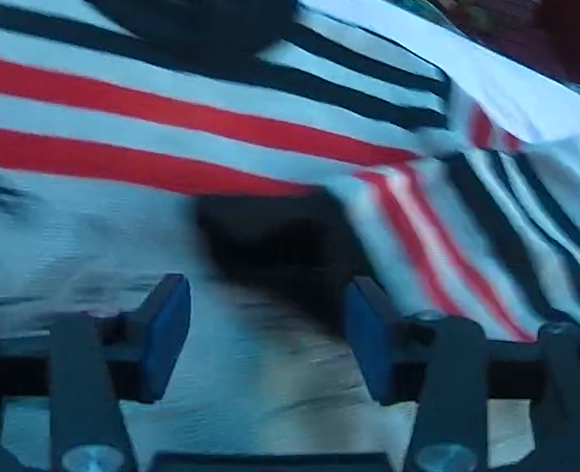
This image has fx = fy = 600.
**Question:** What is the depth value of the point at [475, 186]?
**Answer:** The point at [475, 186] sits about 11.8 inches away.

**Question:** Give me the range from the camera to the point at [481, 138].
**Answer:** Estimated at 15.2 inches.

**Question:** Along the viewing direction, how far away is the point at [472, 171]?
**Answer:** 12.1 inches or so.

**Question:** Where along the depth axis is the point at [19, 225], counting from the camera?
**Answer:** Close to 7.4 inches.

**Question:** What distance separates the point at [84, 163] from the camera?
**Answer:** About 8.5 inches.

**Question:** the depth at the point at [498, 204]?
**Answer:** I'd say 11.9 inches.

